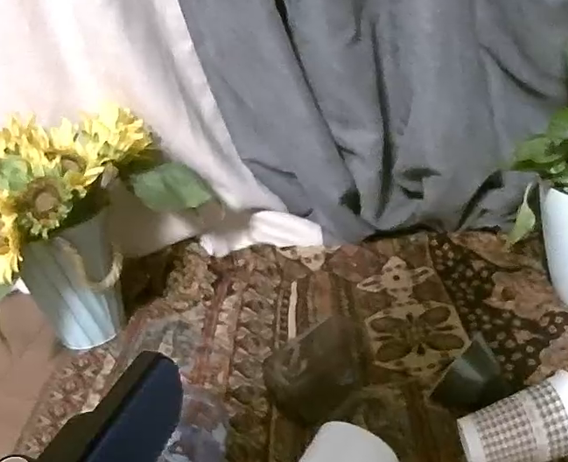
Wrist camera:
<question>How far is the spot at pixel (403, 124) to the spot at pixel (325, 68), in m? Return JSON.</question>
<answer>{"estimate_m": 0.112}</answer>
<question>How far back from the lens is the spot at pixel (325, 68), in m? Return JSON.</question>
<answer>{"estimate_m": 0.583}</answer>
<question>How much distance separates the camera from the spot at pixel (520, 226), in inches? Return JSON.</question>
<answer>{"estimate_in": 20.1}</answer>
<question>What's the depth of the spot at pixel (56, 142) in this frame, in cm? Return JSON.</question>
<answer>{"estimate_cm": 57.1}</answer>
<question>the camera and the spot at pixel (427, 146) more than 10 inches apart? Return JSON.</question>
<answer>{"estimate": true}</answer>
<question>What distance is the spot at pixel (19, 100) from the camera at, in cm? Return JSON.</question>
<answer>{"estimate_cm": 64.7}</answer>
